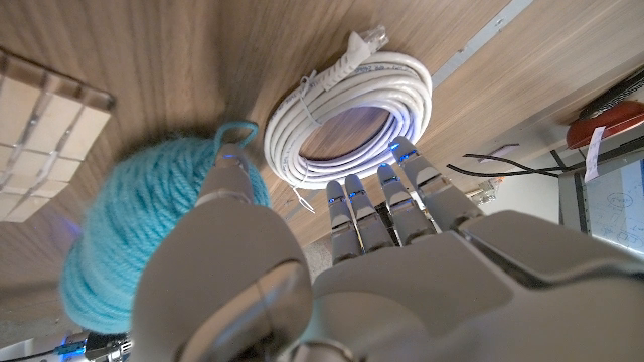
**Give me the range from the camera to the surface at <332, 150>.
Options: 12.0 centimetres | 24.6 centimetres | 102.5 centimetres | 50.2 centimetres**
24.6 centimetres

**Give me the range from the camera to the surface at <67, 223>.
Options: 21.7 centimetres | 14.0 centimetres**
21.7 centimetres

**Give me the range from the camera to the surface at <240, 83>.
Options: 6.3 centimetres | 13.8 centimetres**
13.8 centimetres

